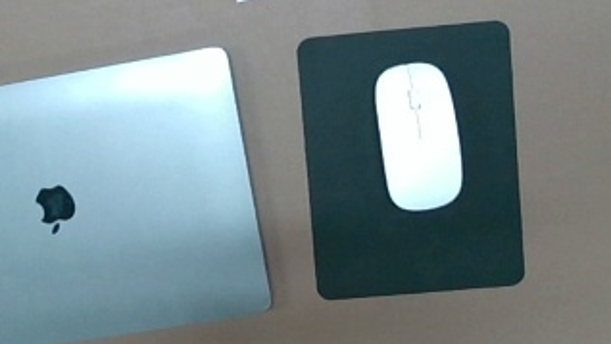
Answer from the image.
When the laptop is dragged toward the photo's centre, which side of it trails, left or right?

Left.

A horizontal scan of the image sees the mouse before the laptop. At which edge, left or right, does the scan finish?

Left.

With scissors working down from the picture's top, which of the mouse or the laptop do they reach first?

The mouse.

